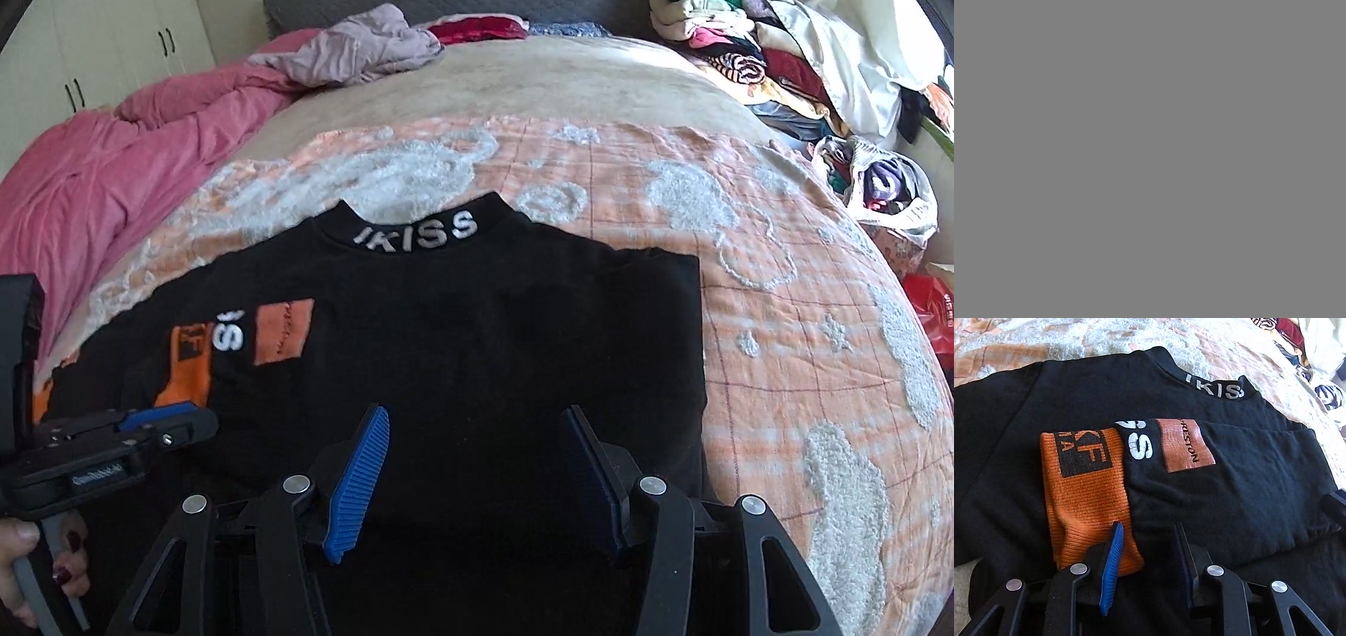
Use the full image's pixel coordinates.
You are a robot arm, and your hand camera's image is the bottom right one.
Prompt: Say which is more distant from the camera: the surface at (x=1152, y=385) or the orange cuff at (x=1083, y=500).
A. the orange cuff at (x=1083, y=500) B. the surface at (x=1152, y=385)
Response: B.

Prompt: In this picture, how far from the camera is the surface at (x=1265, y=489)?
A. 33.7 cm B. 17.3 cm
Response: B.

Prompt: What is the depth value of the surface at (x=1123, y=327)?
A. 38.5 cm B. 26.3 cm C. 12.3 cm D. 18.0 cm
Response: B.

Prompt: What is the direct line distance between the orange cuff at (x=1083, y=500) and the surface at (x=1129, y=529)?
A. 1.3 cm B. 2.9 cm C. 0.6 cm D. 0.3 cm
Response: B.

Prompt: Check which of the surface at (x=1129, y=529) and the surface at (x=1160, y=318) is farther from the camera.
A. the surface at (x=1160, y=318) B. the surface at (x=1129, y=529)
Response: A.

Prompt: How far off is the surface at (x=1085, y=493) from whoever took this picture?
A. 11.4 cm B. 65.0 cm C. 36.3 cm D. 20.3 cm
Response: A.

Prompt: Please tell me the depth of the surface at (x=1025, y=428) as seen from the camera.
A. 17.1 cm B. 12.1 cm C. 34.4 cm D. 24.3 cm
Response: B.

